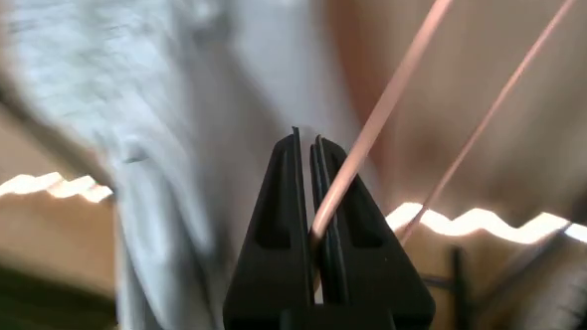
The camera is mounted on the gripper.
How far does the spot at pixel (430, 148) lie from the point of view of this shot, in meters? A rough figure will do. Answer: The camera is 0.70 m from the spot at pixel (430, 148).
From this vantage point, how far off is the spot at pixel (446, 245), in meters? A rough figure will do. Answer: It's roughly 0.90 m from the lens.
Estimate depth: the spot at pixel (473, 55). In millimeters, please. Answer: Estimated at 515 mm.
